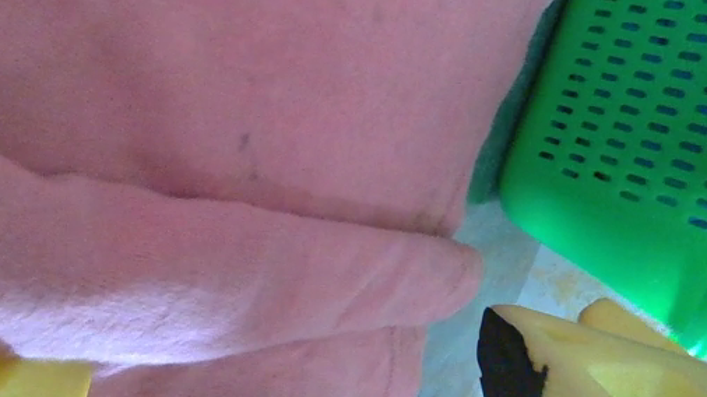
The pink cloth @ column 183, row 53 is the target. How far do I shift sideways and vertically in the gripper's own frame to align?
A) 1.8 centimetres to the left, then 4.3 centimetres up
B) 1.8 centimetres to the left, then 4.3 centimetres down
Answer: A) 1.8 centimetres to the left, then 4.3 centimetres up
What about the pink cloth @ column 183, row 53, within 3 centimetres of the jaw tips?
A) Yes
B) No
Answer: B) No
